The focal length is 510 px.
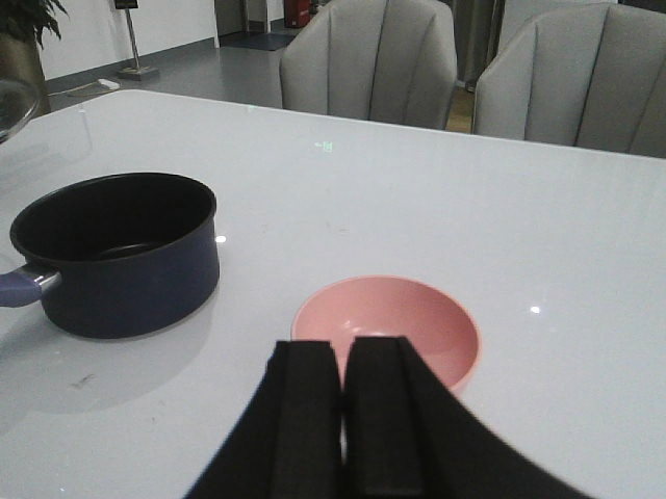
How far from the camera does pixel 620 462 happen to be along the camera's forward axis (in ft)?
1.118

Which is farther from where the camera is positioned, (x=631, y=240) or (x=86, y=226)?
(x=631, y=240)

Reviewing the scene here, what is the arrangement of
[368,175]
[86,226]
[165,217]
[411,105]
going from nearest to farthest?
[86,226] → [165,217] → [368,175] → [411,105]

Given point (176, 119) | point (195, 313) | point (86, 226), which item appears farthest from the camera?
point (176, 119)

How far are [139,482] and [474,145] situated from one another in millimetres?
692

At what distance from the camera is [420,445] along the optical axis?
3.27 inches

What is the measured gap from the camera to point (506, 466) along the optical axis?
7.4 centimetres

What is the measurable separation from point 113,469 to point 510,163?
25.68 inches

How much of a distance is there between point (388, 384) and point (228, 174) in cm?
67.3

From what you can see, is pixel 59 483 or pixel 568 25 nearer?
pixel 59 483

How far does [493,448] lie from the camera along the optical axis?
0.077 m

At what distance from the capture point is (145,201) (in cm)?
54.1

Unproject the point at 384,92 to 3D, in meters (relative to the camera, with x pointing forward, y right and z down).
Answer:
(1.376, 0.147, -0.390)

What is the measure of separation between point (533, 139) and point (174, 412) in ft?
3.593

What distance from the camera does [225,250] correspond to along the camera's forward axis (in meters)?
0.561

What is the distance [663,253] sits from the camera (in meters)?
0.560

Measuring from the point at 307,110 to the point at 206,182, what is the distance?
751 millimetres

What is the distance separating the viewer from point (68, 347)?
1.420 ft

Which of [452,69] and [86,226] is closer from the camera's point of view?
[86,226]

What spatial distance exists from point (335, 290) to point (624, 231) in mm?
395

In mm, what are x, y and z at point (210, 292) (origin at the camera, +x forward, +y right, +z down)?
(487, -113, 52)

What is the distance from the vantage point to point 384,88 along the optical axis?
137.4cm

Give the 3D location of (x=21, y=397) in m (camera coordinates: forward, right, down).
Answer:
(0.386, -0.231, 0.120)
